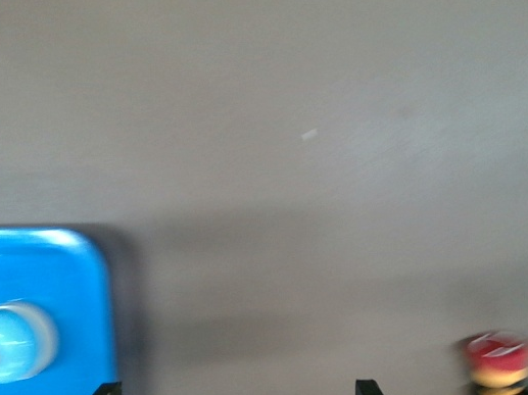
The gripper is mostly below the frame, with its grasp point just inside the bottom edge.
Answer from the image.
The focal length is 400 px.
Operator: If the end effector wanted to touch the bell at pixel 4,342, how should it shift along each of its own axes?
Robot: Go 0.187 m left, 0.031 m down and 0.135 m forward.
